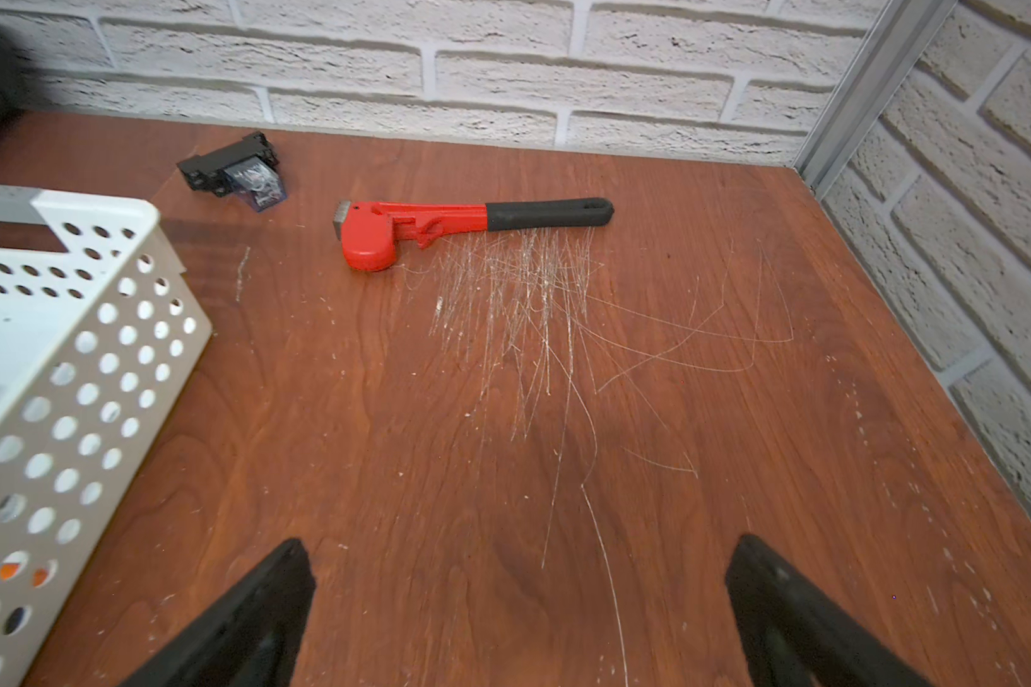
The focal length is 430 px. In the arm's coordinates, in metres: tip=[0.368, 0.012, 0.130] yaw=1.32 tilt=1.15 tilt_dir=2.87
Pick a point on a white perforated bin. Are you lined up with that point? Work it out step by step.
White perforated bin: pixel (73, 335)
Where the gripper would land if lowered vertically: (499, 628)
Error right in the image ≈ -0.178 m
Error up in the image ≈ 0.085 m
Image right, in the arm's axes = (cos(yaw), sin(yaw)) = (cos(1.32), sin(1.32)) = (0.248, 0.969)
Image up, in the arm's axes = (-sin(yaw), cos(yaw)) = (-0.969, 0.248)
Move = error right × image right + error up × image up = -0.178 × (0.248, 0.969) + 0.085 × (-0.969, 0.248) = (-0.127, -0.151) m
New position = tip + move = (0.368, 0.012) + (-0.127, -0.151) = (0.241, -0.139) m
Distance to move = √((-0.127)² + (-0.151)²) = 0.197 m
Lined up (within 0.02 m)? 0.197 ≥ 0.02, so no
